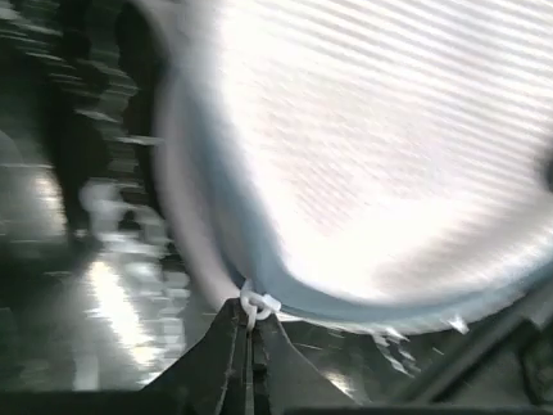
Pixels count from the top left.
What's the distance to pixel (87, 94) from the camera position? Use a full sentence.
From where the picture was taken, pixel (87, 94) is about 9 in away.
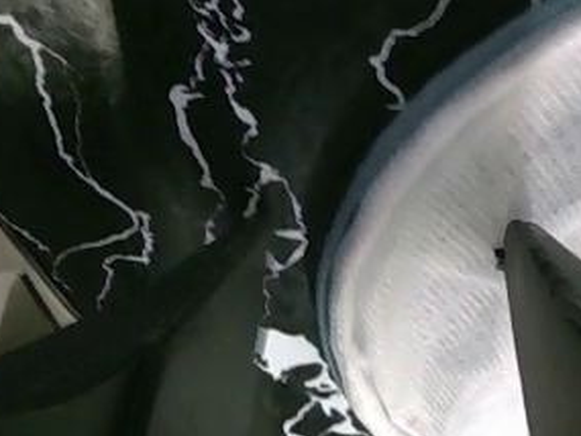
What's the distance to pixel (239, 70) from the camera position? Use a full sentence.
From where the picture was taken, pixel (239, 70) is about 5 in away.
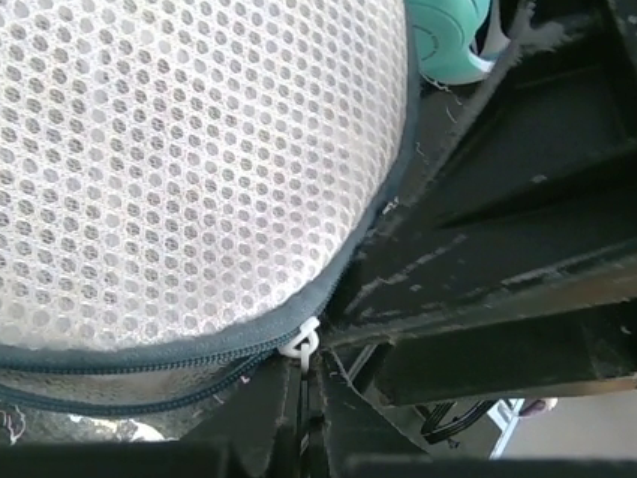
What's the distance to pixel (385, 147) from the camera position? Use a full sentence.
From where the picture was taken, pixel (385, 147) is about 6 in away.
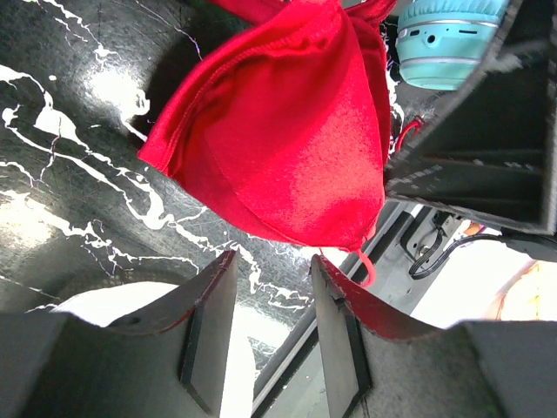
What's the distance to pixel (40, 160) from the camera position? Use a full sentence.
From where the picture was taken, pixel (40, 160) is about 7 in away.
